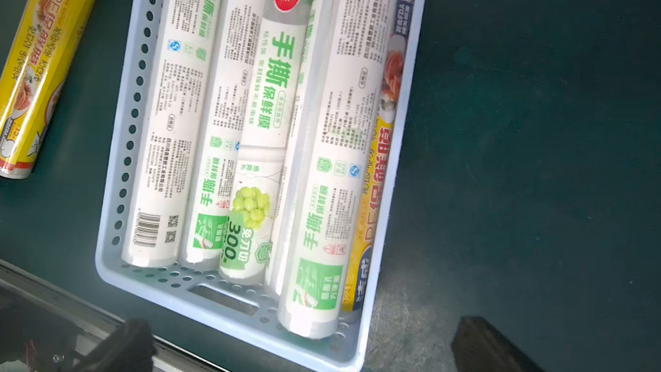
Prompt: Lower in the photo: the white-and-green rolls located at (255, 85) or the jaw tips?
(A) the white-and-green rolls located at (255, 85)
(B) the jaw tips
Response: B

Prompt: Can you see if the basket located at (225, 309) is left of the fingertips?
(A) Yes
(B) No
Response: A

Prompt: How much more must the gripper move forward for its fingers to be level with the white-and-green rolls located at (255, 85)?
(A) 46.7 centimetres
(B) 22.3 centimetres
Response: B

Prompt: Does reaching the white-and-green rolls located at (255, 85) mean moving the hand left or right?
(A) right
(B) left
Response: B

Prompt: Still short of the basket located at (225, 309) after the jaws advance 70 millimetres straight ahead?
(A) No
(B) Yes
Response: B

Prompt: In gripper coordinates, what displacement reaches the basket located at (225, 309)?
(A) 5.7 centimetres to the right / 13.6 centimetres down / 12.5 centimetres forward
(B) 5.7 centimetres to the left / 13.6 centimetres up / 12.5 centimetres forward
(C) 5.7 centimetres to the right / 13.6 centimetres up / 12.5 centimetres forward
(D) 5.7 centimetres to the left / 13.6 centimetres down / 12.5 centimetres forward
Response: D

